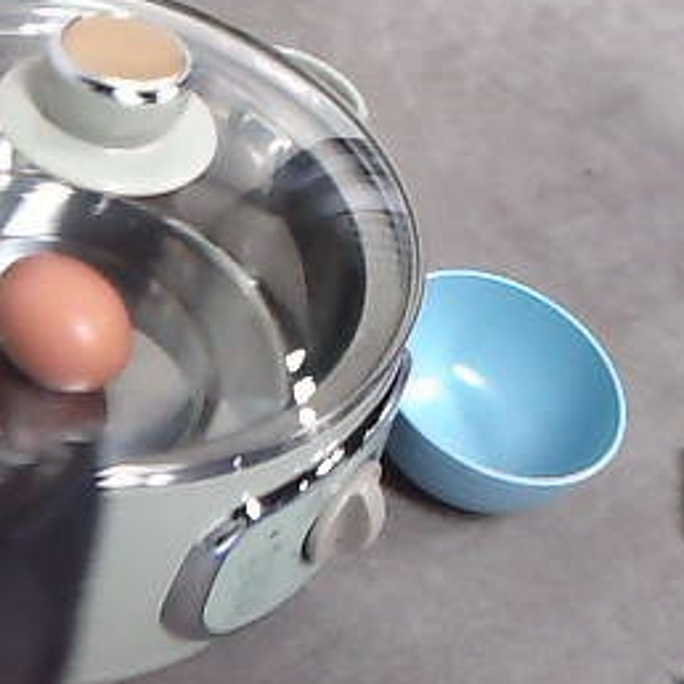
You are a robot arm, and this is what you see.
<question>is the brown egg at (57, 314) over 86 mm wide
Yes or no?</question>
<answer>No.</answer>
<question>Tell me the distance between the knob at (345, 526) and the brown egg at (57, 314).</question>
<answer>127 mm.</answer>
